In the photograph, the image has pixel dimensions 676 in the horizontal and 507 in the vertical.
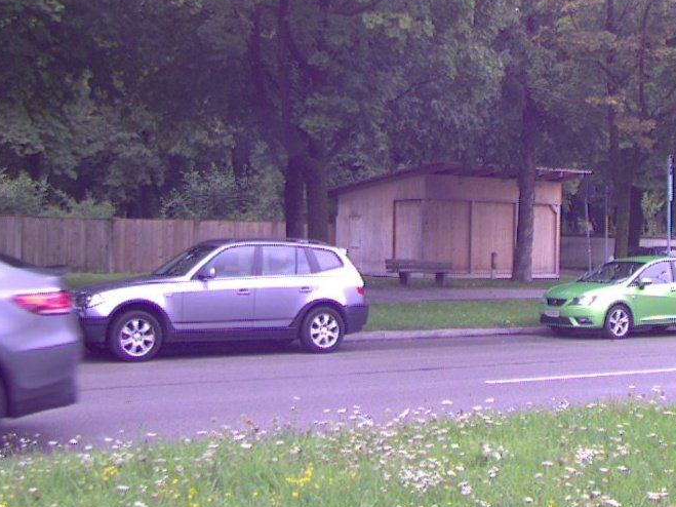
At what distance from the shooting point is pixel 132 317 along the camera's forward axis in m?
7.29

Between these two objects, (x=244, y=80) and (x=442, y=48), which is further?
(x=244, y=80)

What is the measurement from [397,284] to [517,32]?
23.7 ft

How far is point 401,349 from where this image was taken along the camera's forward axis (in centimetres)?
1390

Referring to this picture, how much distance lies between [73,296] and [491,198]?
29.6 metres

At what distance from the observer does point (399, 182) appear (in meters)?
35.2

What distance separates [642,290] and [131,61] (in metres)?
14.4

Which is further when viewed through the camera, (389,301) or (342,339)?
(389,301)

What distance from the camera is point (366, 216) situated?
37.1 meters

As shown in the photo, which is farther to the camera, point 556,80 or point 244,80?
point 556,80

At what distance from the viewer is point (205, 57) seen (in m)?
21.9

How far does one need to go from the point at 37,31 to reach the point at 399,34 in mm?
9161

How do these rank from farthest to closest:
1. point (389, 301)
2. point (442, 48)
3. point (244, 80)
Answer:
point (244, 80), point (389, 301), point (442, 48)

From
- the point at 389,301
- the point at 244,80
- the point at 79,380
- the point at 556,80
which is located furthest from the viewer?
the point at 556,80

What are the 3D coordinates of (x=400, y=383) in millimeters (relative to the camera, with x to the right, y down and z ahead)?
(647, 1254, 10170)

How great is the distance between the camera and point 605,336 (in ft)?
53.1

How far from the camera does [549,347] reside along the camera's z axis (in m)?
14.5

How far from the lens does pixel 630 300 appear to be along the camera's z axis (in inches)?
704

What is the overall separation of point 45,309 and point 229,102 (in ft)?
56.2

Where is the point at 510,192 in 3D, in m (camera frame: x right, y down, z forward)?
(6.21, -2.12, 35.92)

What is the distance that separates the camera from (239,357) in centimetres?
1297

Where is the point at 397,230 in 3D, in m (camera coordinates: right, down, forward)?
(2.13, -0.80, 35.41)

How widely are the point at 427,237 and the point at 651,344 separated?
65.1 feet
